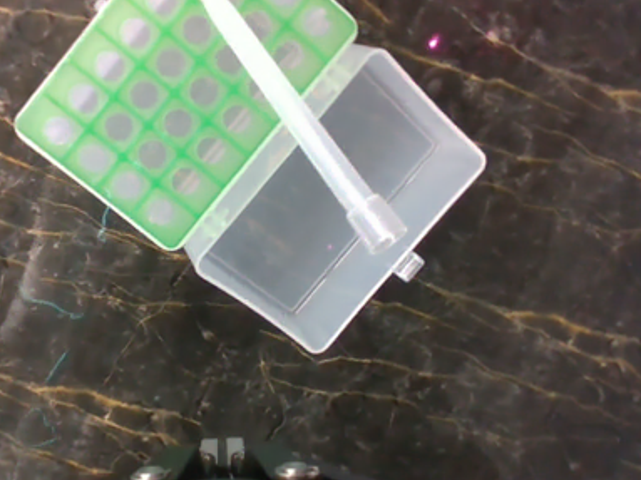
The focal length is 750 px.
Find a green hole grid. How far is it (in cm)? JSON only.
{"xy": [285, 24], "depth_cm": 30.6}
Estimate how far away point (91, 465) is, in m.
0.478
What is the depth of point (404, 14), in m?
0.440
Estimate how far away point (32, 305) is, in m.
0.457
